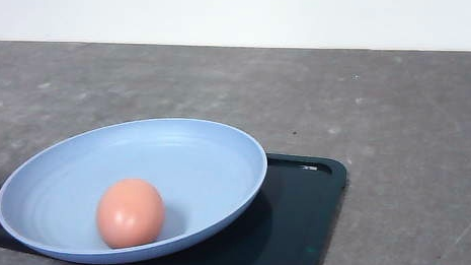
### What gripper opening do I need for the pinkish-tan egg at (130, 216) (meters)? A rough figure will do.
approx. 0.04m

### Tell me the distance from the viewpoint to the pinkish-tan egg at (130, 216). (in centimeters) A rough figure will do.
approx. 29cm

